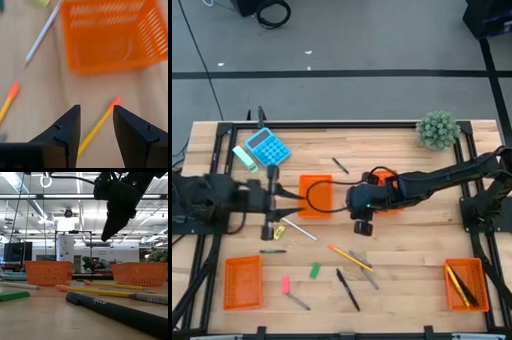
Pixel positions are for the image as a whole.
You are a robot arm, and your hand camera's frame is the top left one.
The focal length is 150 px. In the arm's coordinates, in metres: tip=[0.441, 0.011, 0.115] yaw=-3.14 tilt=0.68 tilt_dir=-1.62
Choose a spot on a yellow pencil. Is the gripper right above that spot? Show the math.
Yellow pencil: pixel (99, 122)
Going straight down, the gripper lands at: (88, 123)
Gap right in the picture ≈ 0.016 m
Gap up in the picture ≈ 0.001 m
Picture right, in the arm's axes = (cos(yaw), sin(yaw)) = (cos(-3.14), sin(-3.14)) = (-1.000, -0.002)
Picture up, in the arm's axes = (-sin(yaw), cos(yaw)) = (0.002, -1.000)
Move = gap right × picture right + gap up × picture up = 0.016 × (-1.000, -0.002) + 0.001 × (0.002, -1.000) = (-0.016, -0.001) m
Goal = tip + move = (0.441, 0.011) + (-0.016, -0.001) = (0.425, 0.010) m
Distance to move = √((-0.016)² + (-0.001)²) = 0.016 m
Lined up (within 0.02 m)? 0.016 < 0.02, so yes
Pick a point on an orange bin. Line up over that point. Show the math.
Orange bin: pixel (115, 34)
Going straight down, the gripper lands at: (88, 123)
Gap right in the picture ≈ 0.050 m
Gap up in the picture ≈ 0.156 m
Picture right, in the arm's axes = (cos(yaw), sin(yaw)) = (cos(-3.14), sin(-3.14)) = (-1.000, -0.002)
Picture up, in the arm's axes = (-sin(yaw), cos(yaw)) = (0.002, -1.000)
Move = gap right × picture right + gap up × picture up = 0.050 × (-1.000, -0.002) + 0.156 × (0.002, -1.000) = (-0.050, -0.156) m
Goal = tip + move = (0.441, 0.011) + (-0.050, -0.156) = (0.391, -0.145) m
Distance to move = √((-0.050)² + (-0.156)²) = 0.164 m
Lined up already (within 0.02 m)? 0.164 ≥ 0.02, so no
